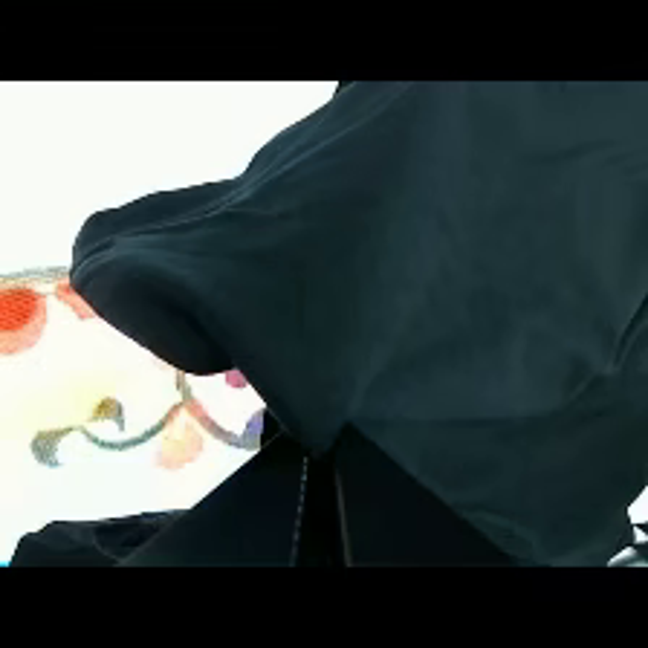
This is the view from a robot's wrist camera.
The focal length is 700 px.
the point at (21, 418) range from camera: 28 centimeters
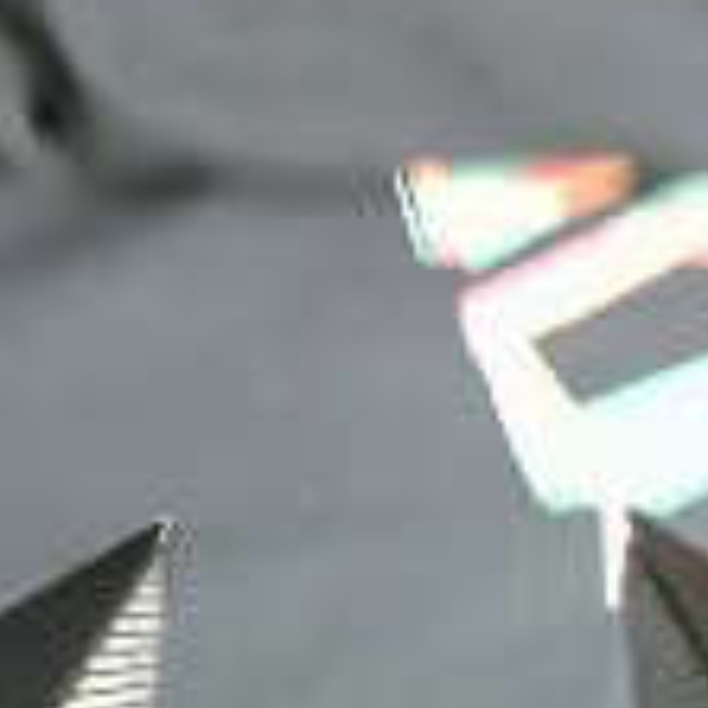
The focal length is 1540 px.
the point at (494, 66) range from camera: 34 centimeters
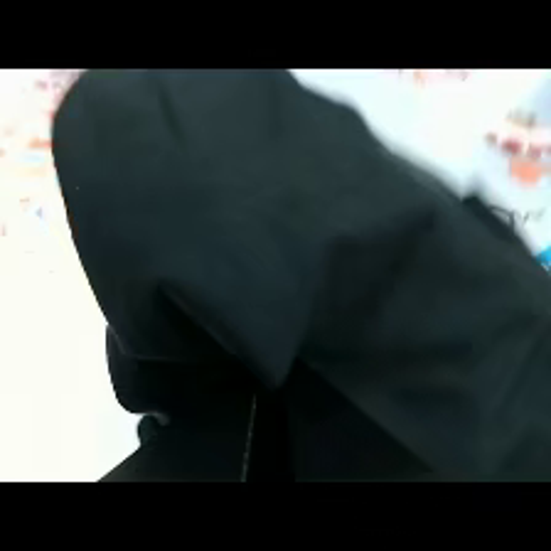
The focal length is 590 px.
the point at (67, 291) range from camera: 63 centimeters
